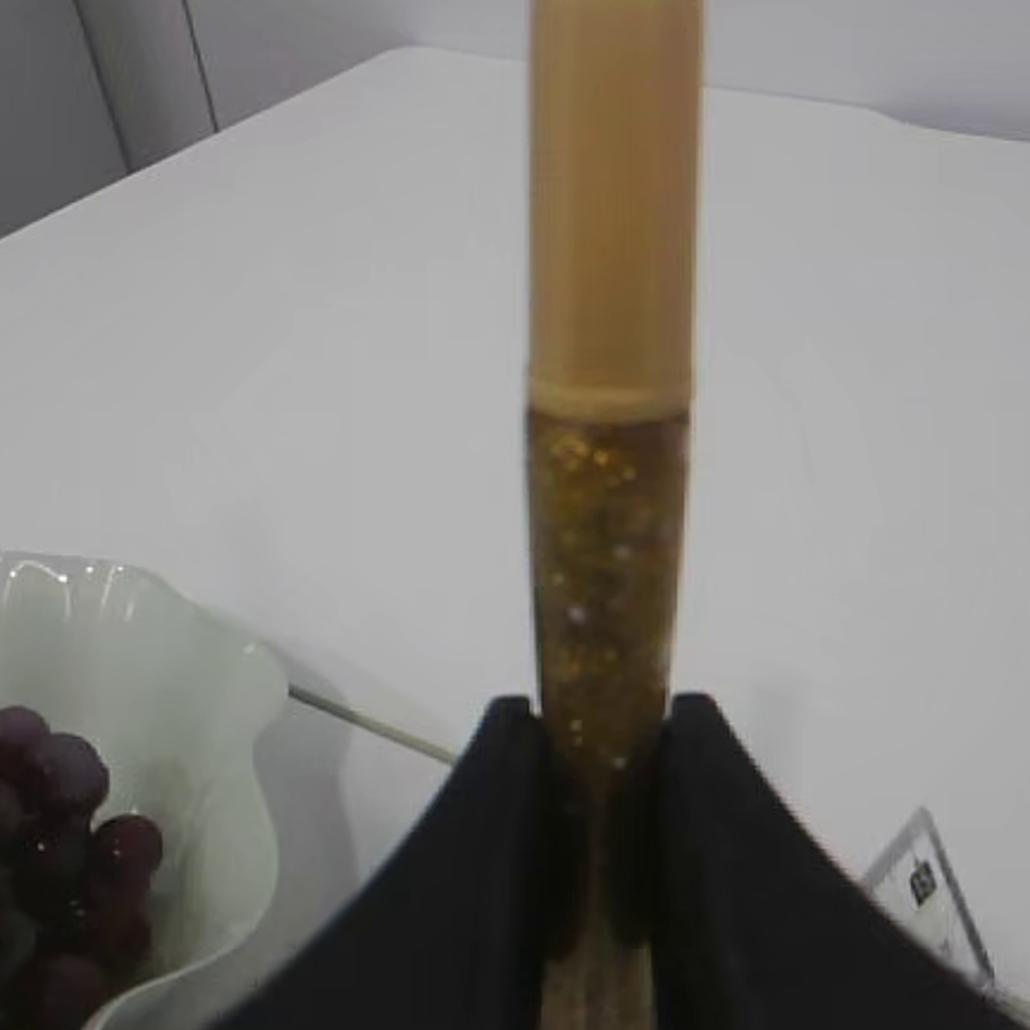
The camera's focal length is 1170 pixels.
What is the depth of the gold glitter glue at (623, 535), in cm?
10.0
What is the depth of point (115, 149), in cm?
110.8
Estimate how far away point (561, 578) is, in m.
0.10
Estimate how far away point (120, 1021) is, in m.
0.26
